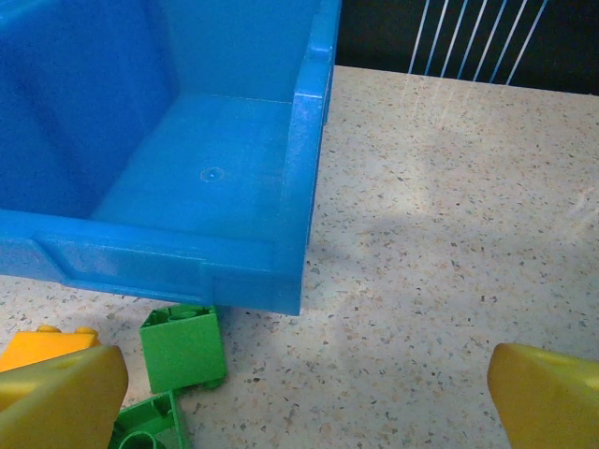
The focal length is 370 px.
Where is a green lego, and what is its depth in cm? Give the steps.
Position in the image: (182, 343)
Edge pixels: (144, 356), (221, 341)
Span in the image = sqrt((221 - 144)**2 + (356 - 341)**2) = 78 px
True span ~ 3.1 cm
Depth = focal length * true span / span in the image = 370 * 3.1 / 78 = 14.7 cm
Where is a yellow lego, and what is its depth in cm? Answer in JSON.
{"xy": [47, 343], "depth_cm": 14.3}
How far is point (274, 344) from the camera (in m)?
0.180
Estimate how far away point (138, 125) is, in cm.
27.0
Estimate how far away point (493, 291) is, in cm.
20.8
